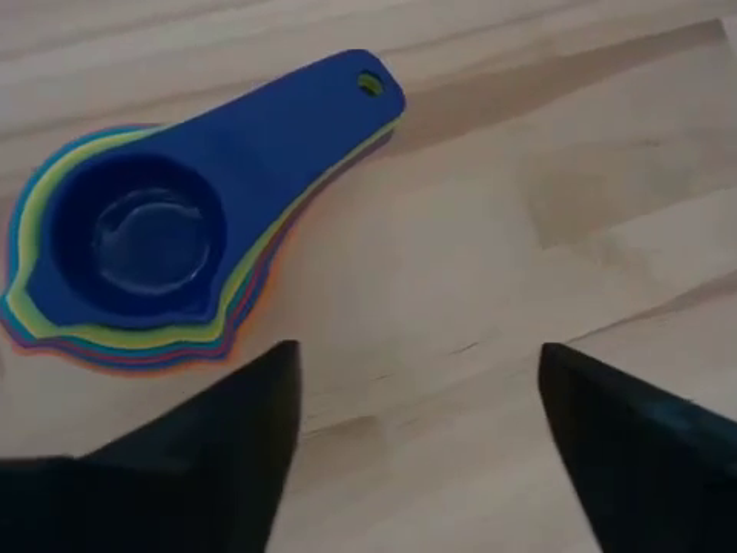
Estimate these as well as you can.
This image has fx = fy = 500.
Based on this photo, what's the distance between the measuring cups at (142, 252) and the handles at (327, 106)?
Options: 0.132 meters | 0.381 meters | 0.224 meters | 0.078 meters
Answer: 0.078 meters
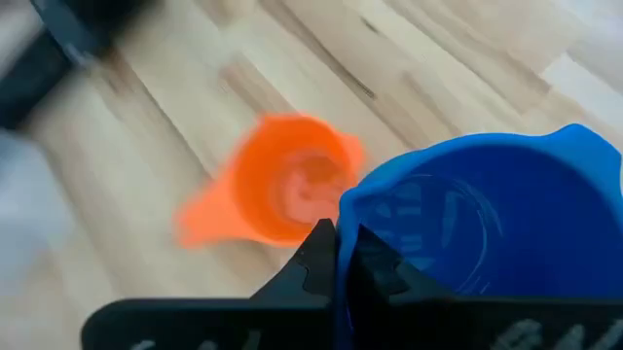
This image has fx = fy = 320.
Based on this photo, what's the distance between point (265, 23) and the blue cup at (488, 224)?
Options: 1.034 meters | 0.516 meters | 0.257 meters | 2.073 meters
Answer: 0.257 meters
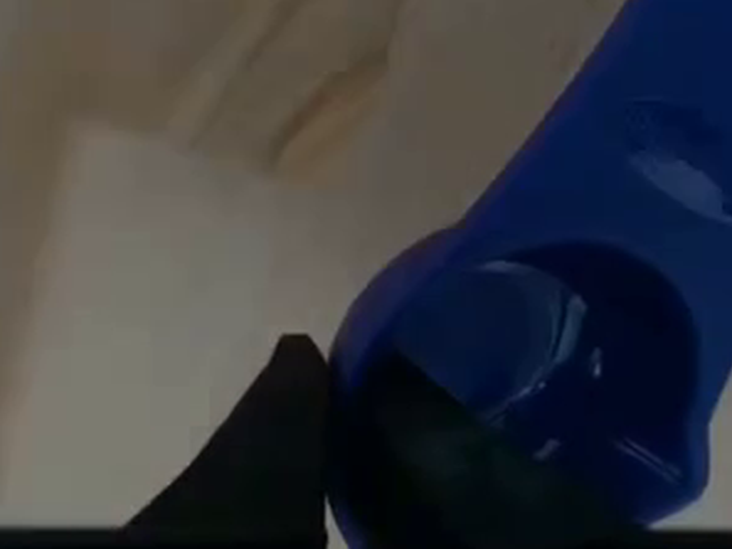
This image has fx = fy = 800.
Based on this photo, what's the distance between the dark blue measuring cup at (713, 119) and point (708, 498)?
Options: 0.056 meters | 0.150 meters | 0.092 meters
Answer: 0.092 meters
